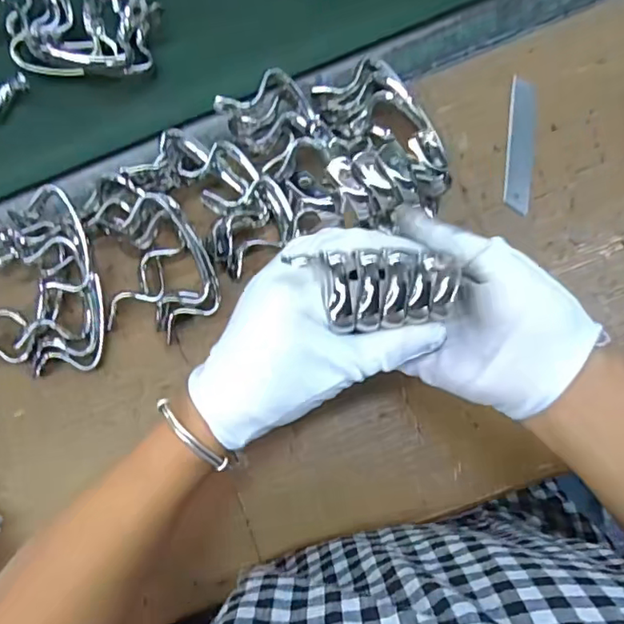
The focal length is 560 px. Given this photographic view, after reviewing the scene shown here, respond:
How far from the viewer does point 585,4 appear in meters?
0.478

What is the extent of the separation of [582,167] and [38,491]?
18.66 inches

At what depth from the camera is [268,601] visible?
250mm

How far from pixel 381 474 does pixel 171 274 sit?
219 mm

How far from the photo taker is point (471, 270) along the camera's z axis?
11.81 inches

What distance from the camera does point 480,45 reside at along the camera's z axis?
0.468 m

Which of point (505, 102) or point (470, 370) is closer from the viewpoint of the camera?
point (470, 370)

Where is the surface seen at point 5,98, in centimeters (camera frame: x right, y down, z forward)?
(-24.1, -16.5, 44.8)

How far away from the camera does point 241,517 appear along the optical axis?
0.394 m

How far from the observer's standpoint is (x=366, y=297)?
0.921ft

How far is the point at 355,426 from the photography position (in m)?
0.411

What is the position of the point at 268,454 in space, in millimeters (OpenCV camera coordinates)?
(-33, 106, 403)

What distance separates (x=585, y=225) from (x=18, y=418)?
0.448 metres

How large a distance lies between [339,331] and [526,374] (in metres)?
0.100

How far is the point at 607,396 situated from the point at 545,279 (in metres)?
0.067

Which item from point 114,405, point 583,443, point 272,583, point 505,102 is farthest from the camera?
point 505,102

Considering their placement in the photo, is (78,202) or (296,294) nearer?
(296,294)

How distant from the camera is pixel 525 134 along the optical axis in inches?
17.77

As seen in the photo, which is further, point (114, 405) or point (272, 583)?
point (114, 405)

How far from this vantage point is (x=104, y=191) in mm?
434

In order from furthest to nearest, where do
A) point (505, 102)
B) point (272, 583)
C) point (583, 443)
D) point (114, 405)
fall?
point (505, 102)
point (114, 405)
point (583, 443)
point (272, 583)

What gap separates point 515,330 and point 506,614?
13.5cm

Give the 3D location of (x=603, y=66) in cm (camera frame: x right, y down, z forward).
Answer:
(22.1, -18.3, 46.6)
